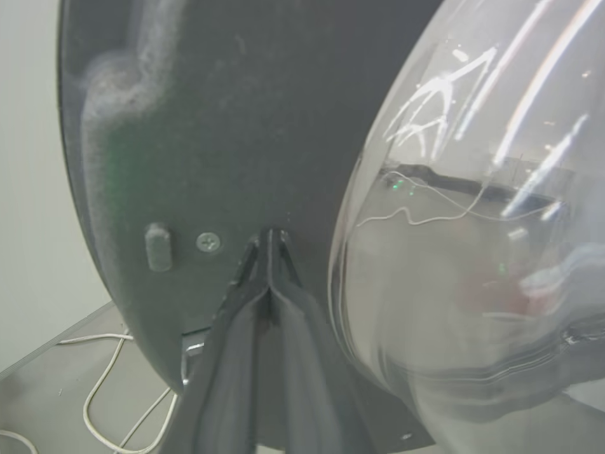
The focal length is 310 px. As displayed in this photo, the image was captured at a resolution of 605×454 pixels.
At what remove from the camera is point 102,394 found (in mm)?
641

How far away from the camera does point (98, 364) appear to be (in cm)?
71.2

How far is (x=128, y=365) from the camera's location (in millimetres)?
701

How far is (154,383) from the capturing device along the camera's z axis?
25.63 inches

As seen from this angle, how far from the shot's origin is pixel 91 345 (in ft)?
2.484

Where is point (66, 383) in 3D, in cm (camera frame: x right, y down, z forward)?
(-54.0, 35.9, 67.2)

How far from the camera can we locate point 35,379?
683 mm

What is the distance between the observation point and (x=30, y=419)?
23.60 inches

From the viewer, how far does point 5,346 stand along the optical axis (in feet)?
2.152

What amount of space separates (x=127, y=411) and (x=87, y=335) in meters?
0.295

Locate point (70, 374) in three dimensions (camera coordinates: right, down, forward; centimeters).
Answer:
(-54.3, 34.8, 69.1)

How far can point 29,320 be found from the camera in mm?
681

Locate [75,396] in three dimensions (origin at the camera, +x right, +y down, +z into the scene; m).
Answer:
(-0.494, 0.372, 0.643)
